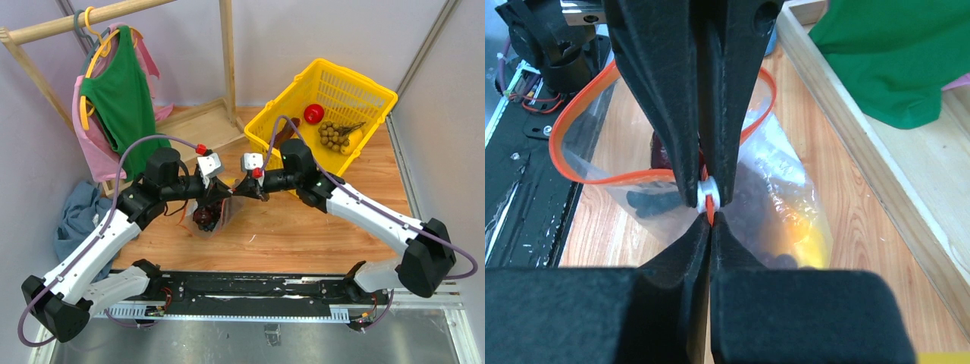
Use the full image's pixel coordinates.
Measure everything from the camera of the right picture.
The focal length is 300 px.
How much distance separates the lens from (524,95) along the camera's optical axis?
1.359ft

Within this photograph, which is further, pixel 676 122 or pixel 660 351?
pixel 676 122

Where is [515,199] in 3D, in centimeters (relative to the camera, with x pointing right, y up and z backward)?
(-25.7, -2.3, -35.8)

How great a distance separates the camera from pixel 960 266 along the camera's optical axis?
0.349 metres

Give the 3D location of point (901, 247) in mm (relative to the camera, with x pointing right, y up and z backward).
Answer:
(244, -93, -404)

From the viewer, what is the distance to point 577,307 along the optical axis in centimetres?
3.1

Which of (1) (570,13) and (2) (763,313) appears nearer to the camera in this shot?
(2) (763,313)

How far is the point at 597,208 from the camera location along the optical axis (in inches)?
14.54

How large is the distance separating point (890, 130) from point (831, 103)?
11.7 centimetres

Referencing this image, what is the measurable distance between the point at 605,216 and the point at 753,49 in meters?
0.328

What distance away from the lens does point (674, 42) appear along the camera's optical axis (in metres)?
0.081

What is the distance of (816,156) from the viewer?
44.5cm

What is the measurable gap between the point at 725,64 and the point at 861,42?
441 mm

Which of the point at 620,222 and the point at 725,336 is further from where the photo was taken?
the point at 620,222

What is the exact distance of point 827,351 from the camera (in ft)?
0.093

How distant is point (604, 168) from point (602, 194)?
0.128 feet

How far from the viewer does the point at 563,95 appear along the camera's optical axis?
0.408 m

